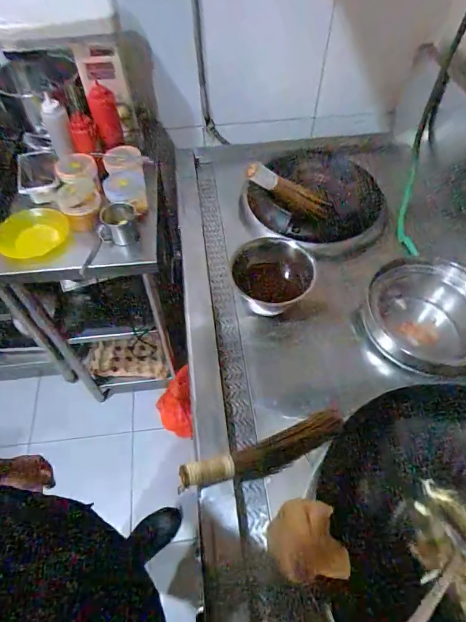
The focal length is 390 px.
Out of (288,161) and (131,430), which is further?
(131,430)

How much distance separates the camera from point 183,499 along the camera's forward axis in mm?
1401

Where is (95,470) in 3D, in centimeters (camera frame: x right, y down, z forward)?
(-54.0, 62.1, 153.1)

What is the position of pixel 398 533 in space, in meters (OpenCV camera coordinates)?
(0.280, 0.378, 0.664)

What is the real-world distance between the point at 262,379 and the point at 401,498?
493 millimetres

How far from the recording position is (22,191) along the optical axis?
101.7 centimetres

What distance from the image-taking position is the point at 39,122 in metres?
1.02

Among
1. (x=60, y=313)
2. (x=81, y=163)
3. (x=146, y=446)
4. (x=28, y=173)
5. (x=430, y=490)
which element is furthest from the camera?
(x=146, y=446)

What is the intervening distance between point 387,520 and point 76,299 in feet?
3.52

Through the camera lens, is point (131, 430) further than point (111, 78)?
Yes

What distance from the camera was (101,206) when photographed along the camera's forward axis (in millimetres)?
1006

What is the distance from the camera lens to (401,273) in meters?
1.04

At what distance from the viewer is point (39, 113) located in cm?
100.1

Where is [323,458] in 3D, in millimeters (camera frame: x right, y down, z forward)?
(175, 284, 757)

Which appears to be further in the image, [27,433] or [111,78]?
[27,433]

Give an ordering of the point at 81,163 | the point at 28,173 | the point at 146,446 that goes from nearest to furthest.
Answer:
the point at 81,163 → the point at 28,173 → the point at 146,446

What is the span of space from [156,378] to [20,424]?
1.954 ft

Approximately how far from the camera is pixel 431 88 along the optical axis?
3.682 feet

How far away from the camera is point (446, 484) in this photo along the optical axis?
2.247 feet

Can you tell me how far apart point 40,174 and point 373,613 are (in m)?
1.27

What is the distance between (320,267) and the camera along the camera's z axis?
112.4 centimetres

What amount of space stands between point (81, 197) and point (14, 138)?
0.28 metres

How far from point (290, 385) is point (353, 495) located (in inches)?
16.07
